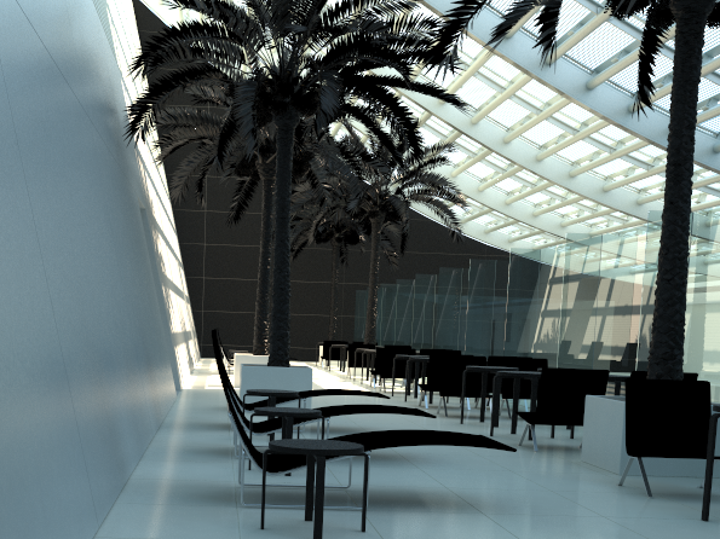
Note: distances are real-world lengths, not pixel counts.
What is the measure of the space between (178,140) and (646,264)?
1178cm

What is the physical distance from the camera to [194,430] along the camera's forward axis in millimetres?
11656

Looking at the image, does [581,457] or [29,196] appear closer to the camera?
[29,196]

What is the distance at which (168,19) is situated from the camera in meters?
39.4

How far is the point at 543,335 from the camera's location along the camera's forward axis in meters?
17.6

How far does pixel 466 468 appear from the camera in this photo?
30.8ft

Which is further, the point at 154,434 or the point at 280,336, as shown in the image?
the point at 280,336

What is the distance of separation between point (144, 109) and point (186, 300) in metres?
20.9

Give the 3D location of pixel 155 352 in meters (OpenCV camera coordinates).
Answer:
(-2.69, 1.07, 13.78)

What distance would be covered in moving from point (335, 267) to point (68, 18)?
26521 mm

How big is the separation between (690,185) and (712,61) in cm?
942

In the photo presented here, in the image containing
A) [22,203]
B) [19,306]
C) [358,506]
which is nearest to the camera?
[19,306]

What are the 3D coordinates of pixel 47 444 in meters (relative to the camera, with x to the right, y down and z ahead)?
(-1.45, 0.80, 4.75)

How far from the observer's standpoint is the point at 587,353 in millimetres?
15262

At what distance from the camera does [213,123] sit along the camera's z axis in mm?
20620

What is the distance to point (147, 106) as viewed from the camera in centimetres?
1477

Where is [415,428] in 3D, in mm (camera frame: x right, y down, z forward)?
(705, 1980, 13193)

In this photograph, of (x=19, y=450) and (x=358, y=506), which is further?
(x=358, y=506)

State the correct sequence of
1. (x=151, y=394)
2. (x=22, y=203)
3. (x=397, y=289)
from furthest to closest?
(x=397, y=289)
(x=151, y=394)
(x=22, y=203)

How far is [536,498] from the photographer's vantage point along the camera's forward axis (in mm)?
7751

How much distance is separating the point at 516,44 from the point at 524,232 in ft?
58.0

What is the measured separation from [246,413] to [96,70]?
4.78 m

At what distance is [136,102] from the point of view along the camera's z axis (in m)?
14.7
